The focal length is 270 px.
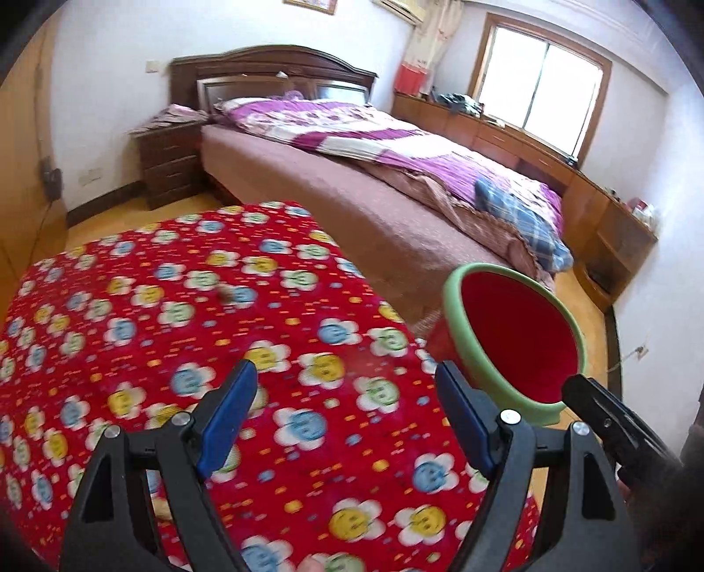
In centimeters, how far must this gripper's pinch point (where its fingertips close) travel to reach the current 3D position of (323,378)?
10.6

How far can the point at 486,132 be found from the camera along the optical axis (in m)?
2.233

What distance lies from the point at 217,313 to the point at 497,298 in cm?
40.8

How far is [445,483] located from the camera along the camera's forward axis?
167 mm

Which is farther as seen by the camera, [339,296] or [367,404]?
[339,296]

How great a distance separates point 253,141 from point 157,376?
4.133ft

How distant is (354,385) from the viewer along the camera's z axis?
0.226m

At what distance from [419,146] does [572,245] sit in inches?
71.23

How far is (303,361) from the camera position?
23.4cm

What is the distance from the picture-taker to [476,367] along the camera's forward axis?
0.785ft

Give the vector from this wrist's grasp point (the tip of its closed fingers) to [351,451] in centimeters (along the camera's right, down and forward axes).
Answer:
(0.2, 8.9, 5.2)

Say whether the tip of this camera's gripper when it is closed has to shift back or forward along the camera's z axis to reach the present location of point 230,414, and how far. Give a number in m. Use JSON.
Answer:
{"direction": "back", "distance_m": 0.050}

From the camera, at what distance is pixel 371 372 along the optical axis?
239mm

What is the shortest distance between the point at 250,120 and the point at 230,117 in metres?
0.162

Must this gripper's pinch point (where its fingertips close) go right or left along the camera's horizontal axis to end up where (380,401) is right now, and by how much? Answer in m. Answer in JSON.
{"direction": "right", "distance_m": 0.028}

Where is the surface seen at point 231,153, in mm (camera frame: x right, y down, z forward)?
(-578, -675, 1116)

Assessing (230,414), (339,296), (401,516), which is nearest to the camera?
(230,414)

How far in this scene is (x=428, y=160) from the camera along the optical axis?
1102mm

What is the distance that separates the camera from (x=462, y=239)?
0.673 metres

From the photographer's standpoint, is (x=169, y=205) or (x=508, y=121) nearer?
(x=169, y=205)

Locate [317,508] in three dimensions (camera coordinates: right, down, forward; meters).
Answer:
(-0.023, 0.155, 0.146)

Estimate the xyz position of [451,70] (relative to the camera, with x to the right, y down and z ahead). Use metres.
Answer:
(1.277, -2.748, 2.335)

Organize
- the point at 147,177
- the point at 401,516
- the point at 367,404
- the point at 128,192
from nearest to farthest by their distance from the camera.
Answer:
the point at 401,516 < the point at 367,404 < the point at 147,177 < the point at 128,192

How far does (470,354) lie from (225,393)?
0.232 metres

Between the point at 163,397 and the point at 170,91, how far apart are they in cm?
202.5

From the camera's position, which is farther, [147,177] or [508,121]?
[508,121]

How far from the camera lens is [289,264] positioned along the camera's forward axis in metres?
0.327
